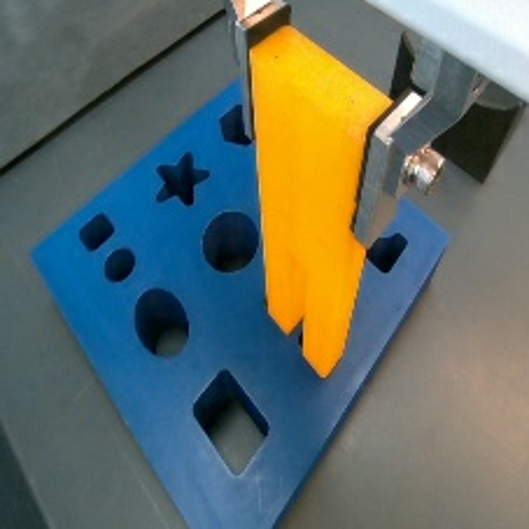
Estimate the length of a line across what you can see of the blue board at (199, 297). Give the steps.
Real size ≈ 23.2 cm
Endpoints: (78, 215), (352, 401)
Size in the image = √((352 - 78)² + (401 - 215)²) = 331 px
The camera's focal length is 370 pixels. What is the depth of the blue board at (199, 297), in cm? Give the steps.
Depth = focal length × real size / size in the image = 370 × 23.2 / 331 = 25.9 cm
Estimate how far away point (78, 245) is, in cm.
27.5
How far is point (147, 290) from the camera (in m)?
0.259
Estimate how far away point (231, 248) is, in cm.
31.7
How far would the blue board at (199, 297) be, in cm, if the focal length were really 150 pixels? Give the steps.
Depth = focal length × real size / size in the image = 150 × 23.2 / 331 = 10.5 cm
